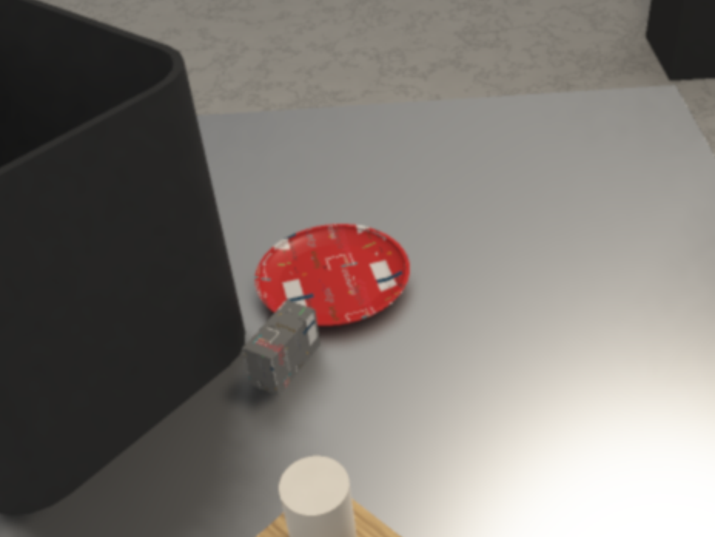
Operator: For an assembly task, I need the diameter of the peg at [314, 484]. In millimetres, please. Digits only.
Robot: 40
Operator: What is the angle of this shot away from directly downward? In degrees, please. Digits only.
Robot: 50
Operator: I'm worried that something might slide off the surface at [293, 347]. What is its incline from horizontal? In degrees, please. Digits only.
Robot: 89
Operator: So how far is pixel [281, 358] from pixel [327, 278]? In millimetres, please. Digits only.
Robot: 127
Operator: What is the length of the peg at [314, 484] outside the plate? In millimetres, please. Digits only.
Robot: 62
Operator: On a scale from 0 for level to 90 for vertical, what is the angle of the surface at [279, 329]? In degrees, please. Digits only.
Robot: 0
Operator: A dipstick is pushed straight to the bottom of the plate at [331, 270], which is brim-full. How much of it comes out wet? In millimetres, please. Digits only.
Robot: 8
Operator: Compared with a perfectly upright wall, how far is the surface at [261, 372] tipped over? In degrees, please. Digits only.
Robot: 0
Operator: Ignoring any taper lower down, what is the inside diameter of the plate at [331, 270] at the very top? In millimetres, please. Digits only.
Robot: 126
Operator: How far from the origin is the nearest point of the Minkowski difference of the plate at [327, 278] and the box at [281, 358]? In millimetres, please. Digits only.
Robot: 6
